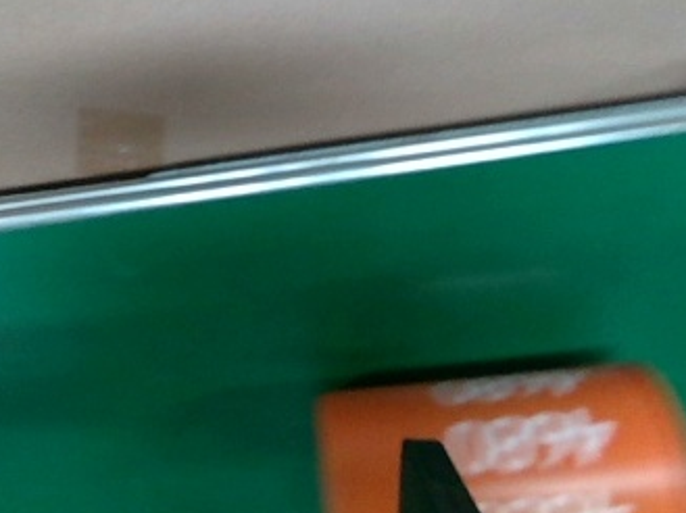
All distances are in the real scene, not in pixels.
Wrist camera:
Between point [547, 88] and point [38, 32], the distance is 0.166 m.
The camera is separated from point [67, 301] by 0.204 m.
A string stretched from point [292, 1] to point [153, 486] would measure 0.151 m.
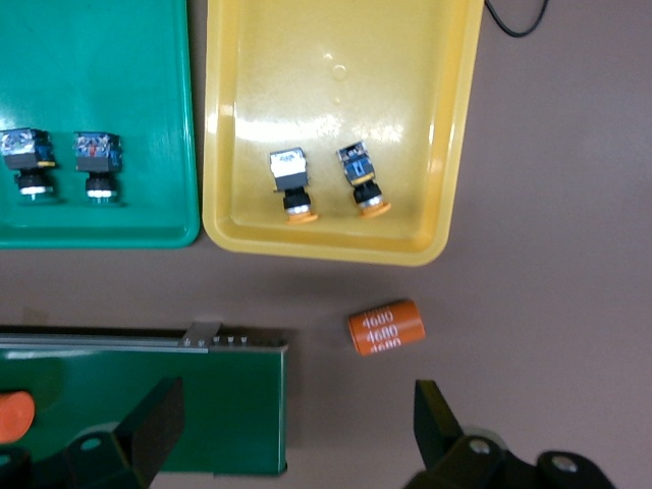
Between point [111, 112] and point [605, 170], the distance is 0.554 m.
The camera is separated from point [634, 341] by 0.492 m.
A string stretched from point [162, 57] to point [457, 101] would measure 0.311 m.
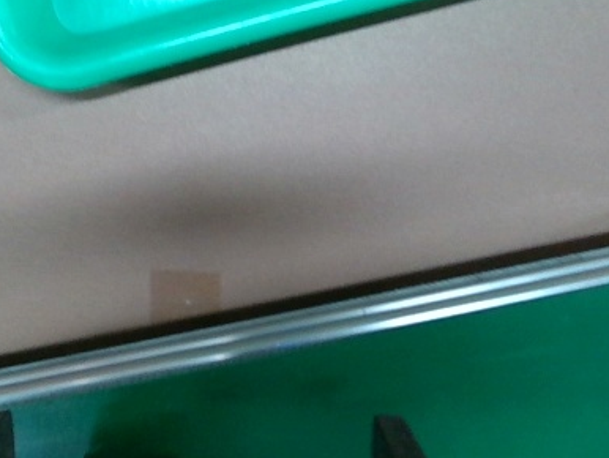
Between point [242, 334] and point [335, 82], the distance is 0.106 m.
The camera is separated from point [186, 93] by 0.237 m.
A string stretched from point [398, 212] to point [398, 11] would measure 0.078 m.
